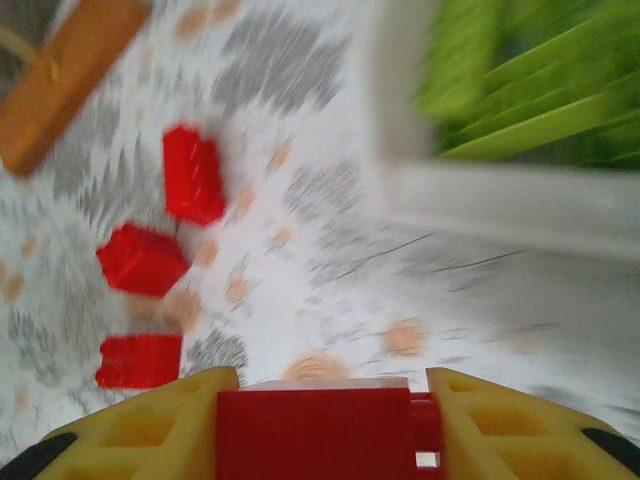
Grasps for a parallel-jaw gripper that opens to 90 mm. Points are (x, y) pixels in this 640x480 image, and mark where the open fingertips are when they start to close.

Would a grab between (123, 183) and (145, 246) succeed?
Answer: No

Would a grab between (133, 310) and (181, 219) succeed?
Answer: Yes

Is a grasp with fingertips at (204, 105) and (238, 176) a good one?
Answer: No

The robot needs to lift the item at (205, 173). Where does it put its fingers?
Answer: [[207, 233], [218, 127]]

